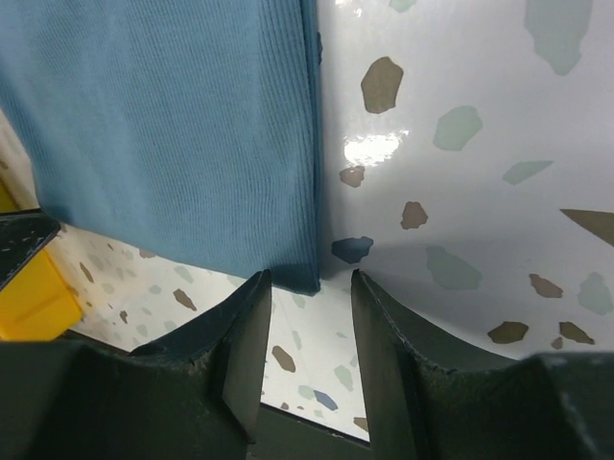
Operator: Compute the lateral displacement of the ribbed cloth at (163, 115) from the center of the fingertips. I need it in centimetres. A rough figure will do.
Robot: About 6 cm to the left.
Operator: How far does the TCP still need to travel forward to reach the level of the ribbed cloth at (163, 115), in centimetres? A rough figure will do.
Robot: Roughly 5 cm.
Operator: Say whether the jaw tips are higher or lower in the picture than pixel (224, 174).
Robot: In the picture, the jaw tips appear lower than pixel (224, 174).
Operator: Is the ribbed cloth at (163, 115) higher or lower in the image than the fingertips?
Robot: In the image, the ribbed cloth at (163, 115) appears higher than the fingertips.
